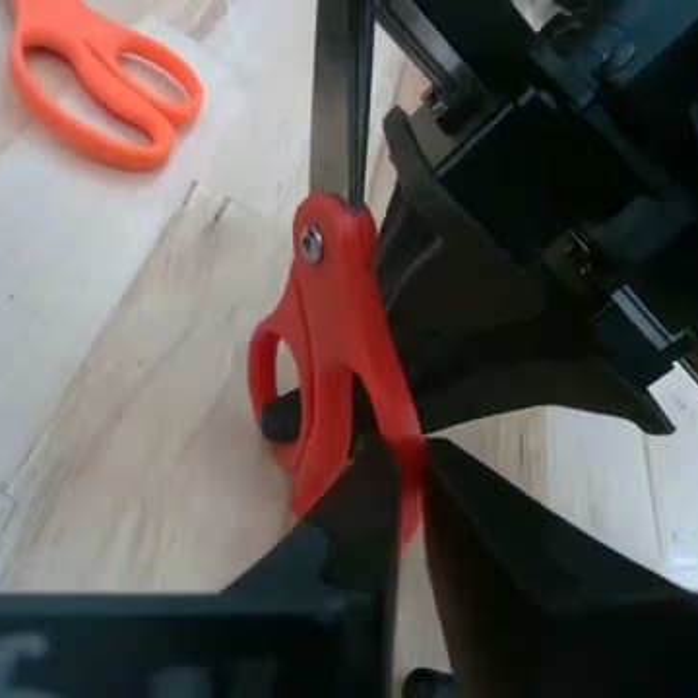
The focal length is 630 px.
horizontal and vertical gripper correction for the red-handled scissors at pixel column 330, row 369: 15mm left, then 13mm up
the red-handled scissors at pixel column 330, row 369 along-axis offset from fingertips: 11mm
